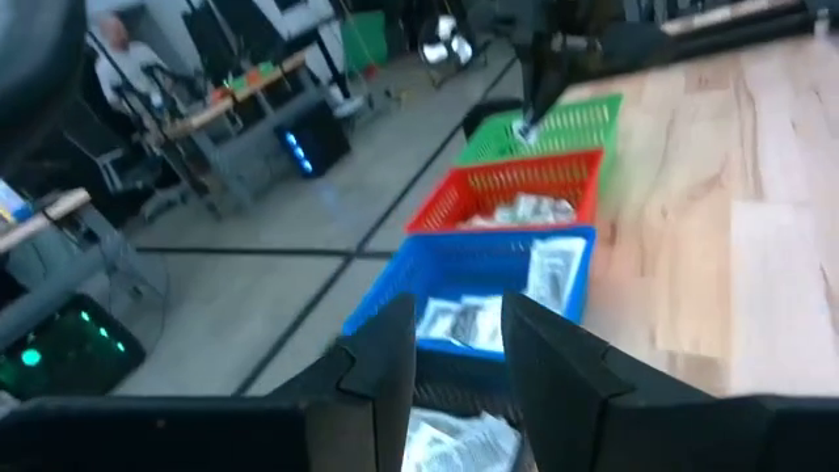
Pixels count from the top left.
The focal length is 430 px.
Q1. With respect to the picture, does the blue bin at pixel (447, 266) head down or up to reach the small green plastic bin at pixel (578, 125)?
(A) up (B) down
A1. A

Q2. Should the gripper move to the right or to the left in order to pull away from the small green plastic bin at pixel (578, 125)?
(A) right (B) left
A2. B

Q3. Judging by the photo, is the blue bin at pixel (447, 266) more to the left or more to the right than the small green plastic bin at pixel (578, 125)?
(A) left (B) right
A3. A

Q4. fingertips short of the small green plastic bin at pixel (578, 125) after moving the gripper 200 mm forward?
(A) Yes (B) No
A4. A

